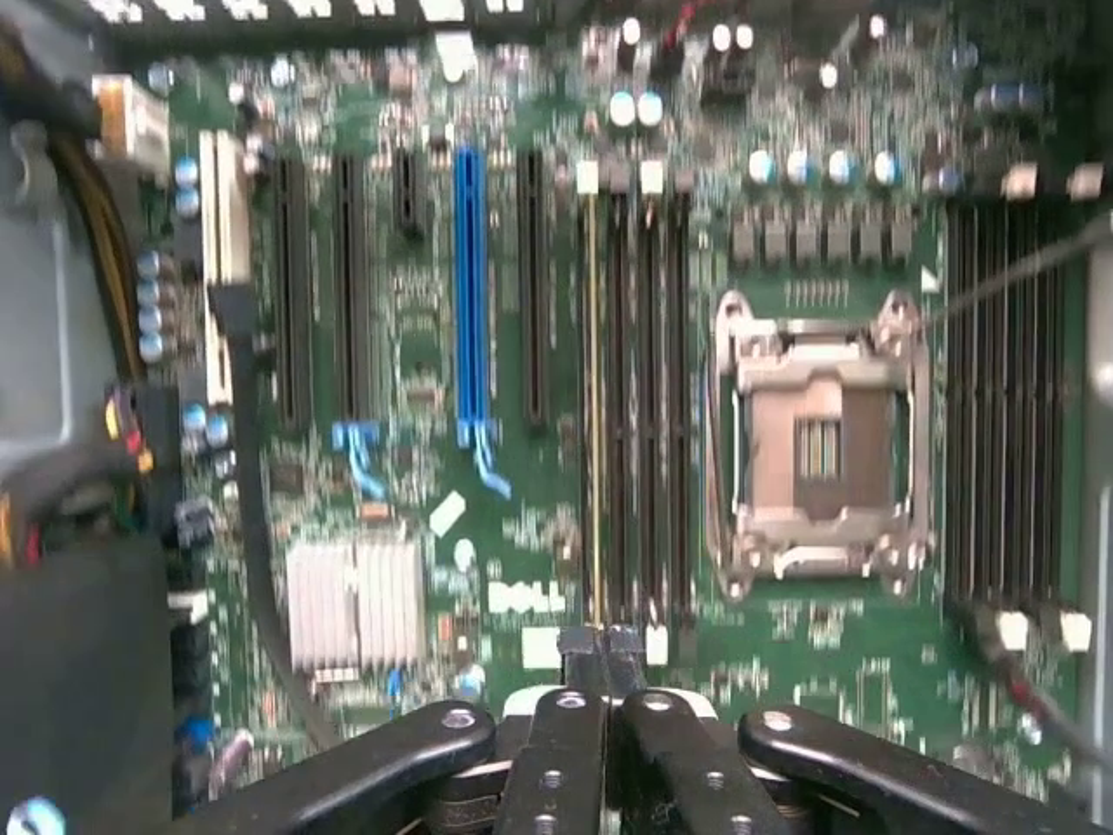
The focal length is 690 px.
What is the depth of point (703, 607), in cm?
23.5
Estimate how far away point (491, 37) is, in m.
0.228
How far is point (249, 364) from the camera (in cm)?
21.9
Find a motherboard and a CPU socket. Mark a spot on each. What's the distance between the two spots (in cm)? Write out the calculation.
Motherboard: pixel (616, 355), depth ≈ 22.9 cm
CPU socket: pixel (818, 470), depth ≈ 22.9 cm
Offset in the image plane ≈ 7.8 cm
Depth offset = 22.9 - 22.9 = 0.0 cm
Distance = sqrt(offset in the image plane^2 + depth offset^2) = sqrt(7.8^2 + 0.0^2) = 7.8 cm
